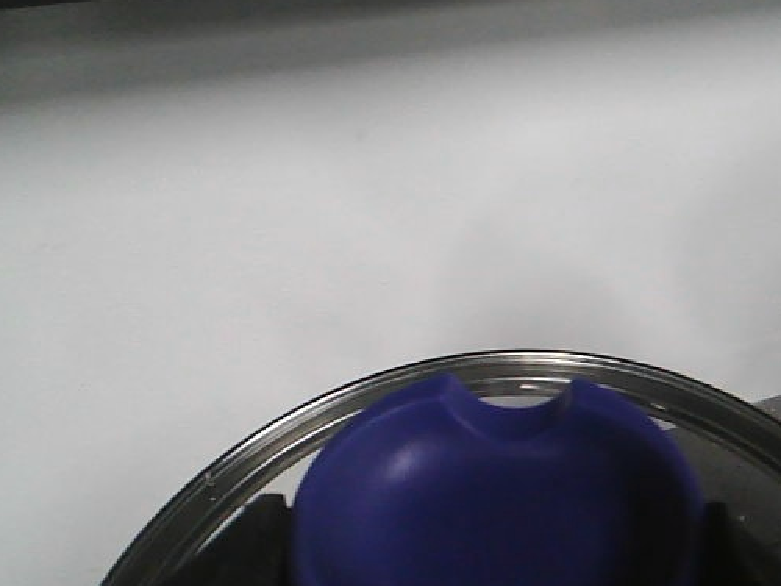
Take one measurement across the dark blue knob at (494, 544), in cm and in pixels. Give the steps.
Physical span ~ 5.5 cm
Endpoints: (294, 535), (697, 554)
Span in pixels = sqrt((697 - 294)**2 + (554 - 535)**2) = 403 px
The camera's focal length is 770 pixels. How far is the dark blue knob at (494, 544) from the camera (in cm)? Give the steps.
Distance from the camera = focal length * physical span / span in pixels = 770 * 5.5 / 403 = 10.5 cm
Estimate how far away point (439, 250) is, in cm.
37.4
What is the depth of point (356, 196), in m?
0.342
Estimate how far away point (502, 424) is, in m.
0.131
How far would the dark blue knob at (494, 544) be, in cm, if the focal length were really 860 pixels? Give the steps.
Distance from the camera = focal length * physical span / span in pixels = 860 * 5.5 / 403 = 11.7 cm
